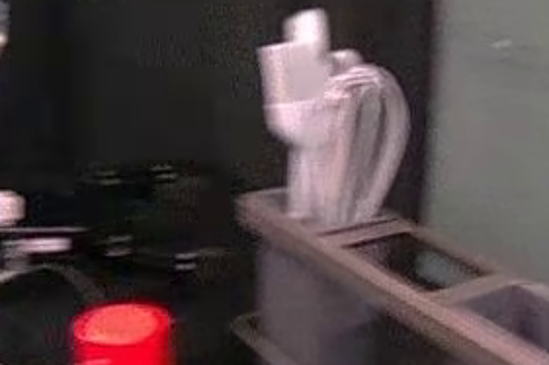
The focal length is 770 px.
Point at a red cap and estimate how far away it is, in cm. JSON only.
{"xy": [124, 354], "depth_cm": 25.6}
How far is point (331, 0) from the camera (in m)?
0.999
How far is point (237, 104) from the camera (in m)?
1.008
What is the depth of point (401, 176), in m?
1.094
